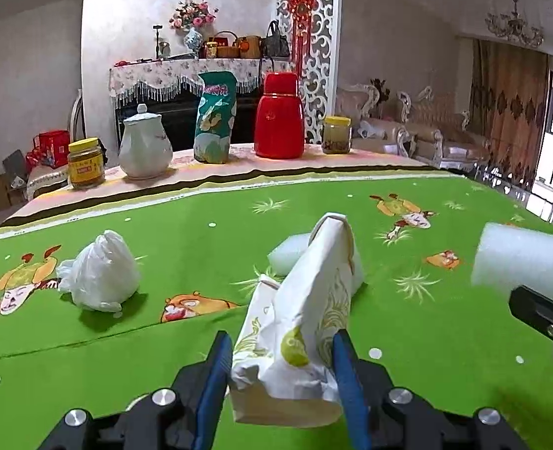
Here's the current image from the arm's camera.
**between the green tablecloth at <185, 235> and the red thermos at <279, 116> which is further from camera**
It would be the red thermos.

**Going by depth from the camera, is the crumpled white plastic bag at <98, 277> the nearer one relative to the white teapot at <146, 143>? Return a boolean.**
true

**how far away is the yellow-lidded jar at <86, 163> from the camera in this shot**
About 59.5 cm from the camera.

**Estimate the camera's range to the green snack bag at <215, 116>.**
71.5 cm or so.

